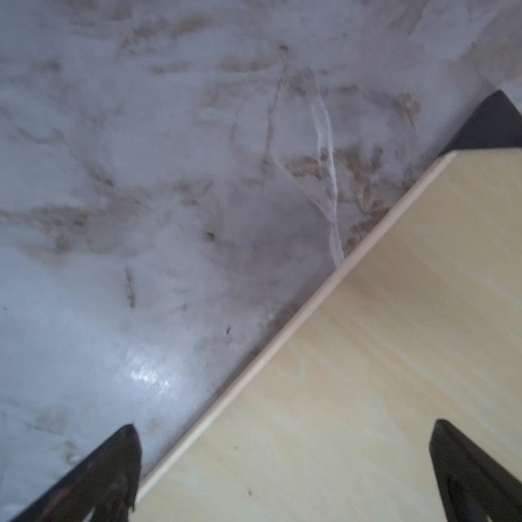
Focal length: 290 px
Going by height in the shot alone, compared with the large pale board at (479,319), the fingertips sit lower.
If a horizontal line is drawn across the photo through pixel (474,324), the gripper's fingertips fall below it.
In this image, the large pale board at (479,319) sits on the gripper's right.
